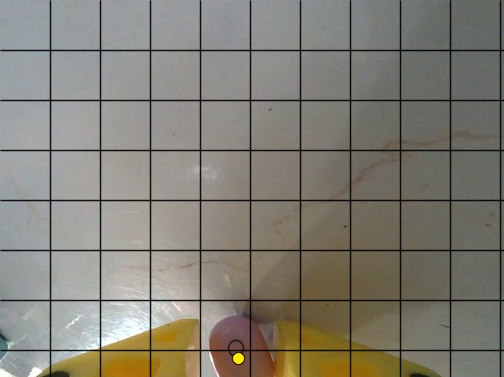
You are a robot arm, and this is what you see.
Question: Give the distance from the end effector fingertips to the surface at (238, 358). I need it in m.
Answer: 0.006m.

